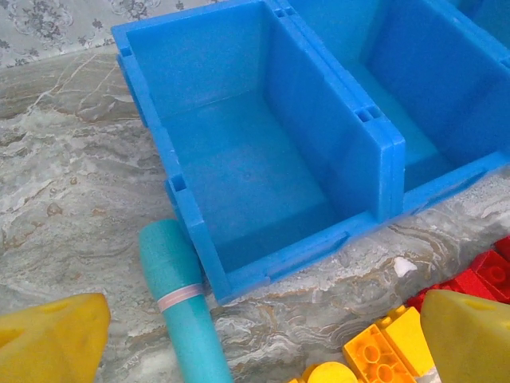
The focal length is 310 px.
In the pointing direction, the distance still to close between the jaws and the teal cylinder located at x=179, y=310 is 10.2 cm.
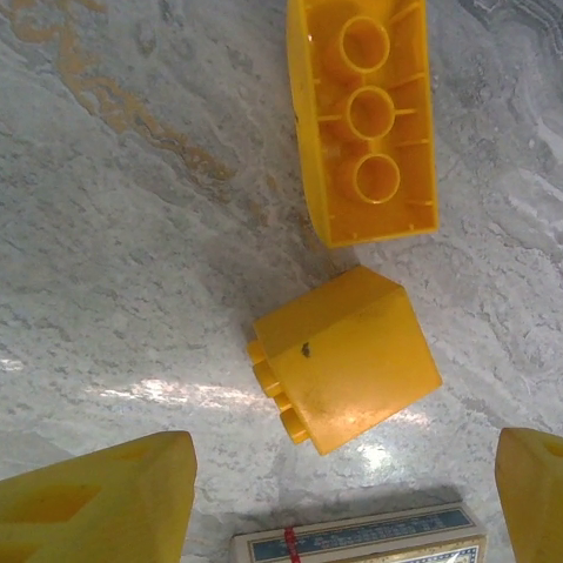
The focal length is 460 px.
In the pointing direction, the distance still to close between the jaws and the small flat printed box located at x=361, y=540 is 3.4 cm.
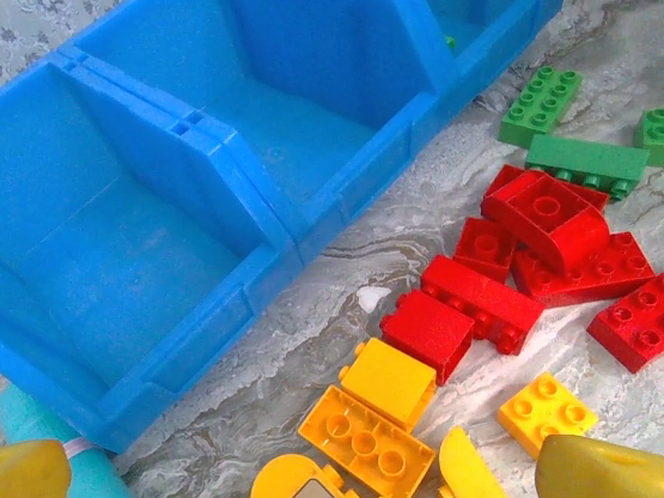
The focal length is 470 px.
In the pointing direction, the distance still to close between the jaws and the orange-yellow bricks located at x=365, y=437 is 11.6 cm.
